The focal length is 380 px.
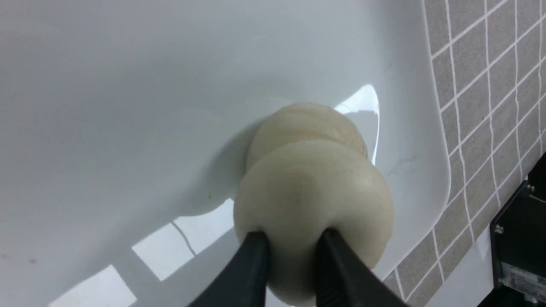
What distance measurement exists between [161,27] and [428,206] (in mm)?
175

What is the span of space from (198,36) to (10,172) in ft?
0.216

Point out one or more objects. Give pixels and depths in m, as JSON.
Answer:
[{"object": "plate", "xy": [128, 106], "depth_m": 0.113}, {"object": "held bun", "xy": [311, 187], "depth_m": 0.105}]

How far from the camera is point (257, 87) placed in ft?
0.471

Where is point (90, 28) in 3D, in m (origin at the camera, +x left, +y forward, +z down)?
(0.049, 0.103, -0.035)

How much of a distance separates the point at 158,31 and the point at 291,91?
0.192ft

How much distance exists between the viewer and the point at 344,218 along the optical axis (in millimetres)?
107

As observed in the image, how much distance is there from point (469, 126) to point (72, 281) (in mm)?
279

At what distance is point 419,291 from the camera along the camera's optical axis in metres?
0.282

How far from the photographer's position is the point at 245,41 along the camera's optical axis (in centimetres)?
13.6

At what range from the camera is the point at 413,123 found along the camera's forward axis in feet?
0.689

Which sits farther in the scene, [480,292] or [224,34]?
[480,292]

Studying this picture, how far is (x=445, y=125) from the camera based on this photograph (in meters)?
0.267

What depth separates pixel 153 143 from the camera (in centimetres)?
12.1

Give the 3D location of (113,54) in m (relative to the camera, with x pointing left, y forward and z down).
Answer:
(0.045, 0.108, -0.029)

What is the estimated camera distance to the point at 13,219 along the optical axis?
0.099 meters

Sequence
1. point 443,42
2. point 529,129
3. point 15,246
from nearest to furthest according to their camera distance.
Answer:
point 15,246
point 443,42
point 529,129
